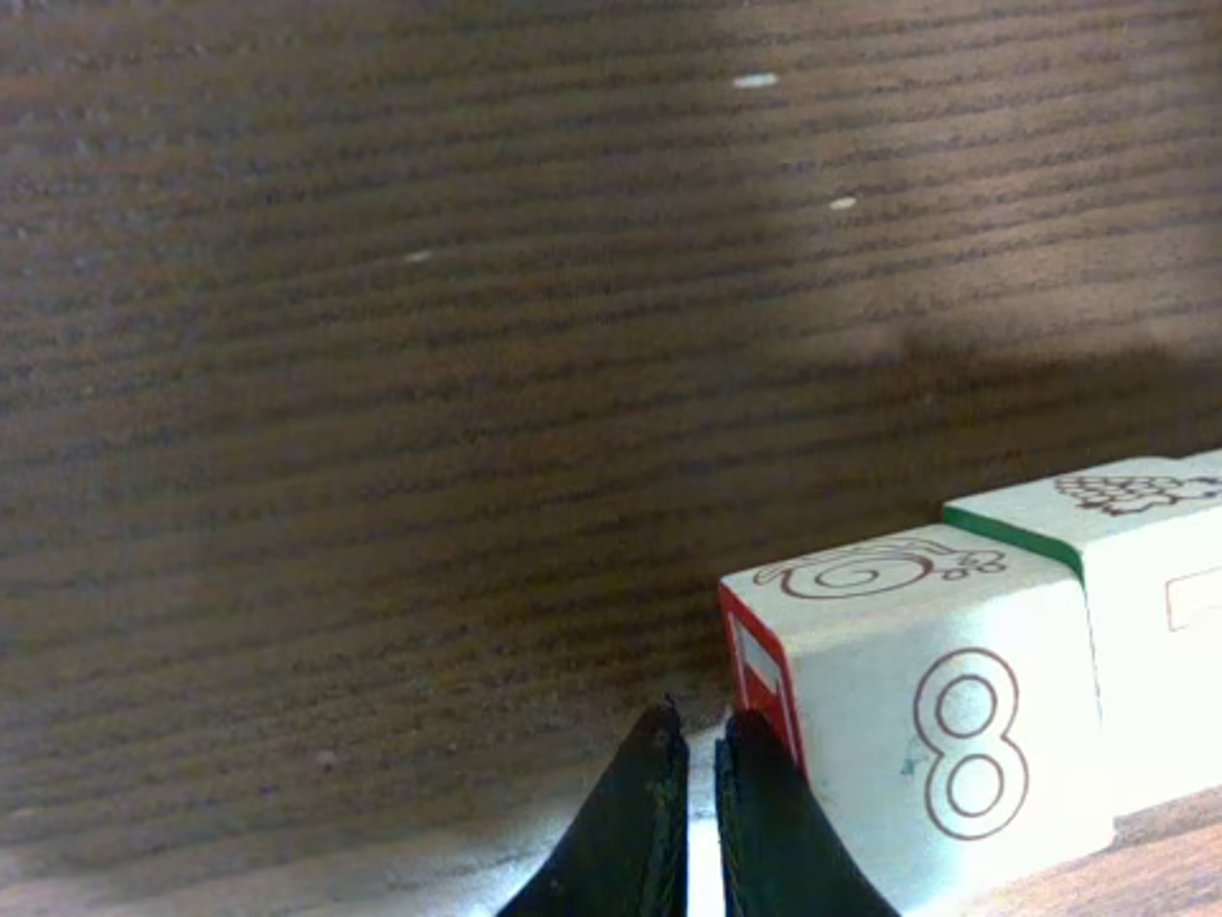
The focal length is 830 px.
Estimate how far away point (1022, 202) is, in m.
0.107
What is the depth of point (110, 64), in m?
0.085
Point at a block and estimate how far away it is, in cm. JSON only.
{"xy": [912, 632], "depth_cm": 7.8}
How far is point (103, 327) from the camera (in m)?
0.087
